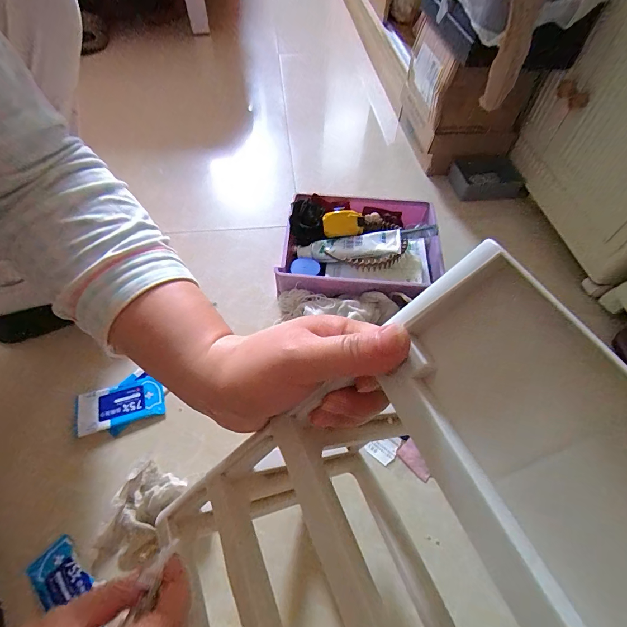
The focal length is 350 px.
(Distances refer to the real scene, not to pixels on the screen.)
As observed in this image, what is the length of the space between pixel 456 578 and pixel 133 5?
1.746 m

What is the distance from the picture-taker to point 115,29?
126.7 cm

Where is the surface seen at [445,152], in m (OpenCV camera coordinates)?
(0.302, -0.370, 0.805)

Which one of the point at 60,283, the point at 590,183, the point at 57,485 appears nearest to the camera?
the point at 60,283

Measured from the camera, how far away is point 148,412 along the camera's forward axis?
462mm

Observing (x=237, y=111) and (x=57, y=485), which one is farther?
(x=237, y=111)

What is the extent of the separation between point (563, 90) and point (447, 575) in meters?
0.747

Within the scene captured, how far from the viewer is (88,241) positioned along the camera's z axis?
0.232 meters

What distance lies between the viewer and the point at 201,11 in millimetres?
1108

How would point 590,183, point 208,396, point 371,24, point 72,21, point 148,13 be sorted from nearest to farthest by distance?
point 208,396 < point 72,21 < point 590,183 < point 371,24 < point 148,13

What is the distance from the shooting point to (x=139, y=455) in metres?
0.431

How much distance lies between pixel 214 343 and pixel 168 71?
5.074 ft

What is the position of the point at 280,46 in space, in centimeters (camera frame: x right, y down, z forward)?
(-15.5, -126.1, 165.2)

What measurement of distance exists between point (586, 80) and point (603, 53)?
0.145 feet

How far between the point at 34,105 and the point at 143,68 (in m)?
1.469

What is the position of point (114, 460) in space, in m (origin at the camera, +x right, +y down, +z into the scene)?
(-0.245, 0.181, 0.429)

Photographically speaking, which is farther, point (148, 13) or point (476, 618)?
point (148, 13)

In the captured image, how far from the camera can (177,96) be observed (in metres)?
1.363

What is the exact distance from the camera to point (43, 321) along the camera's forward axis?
1.663 ft

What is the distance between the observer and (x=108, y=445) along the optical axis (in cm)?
44.2

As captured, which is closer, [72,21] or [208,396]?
[208,396]

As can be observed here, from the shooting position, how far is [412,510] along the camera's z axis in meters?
0.412

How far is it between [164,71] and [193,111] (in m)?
0.172
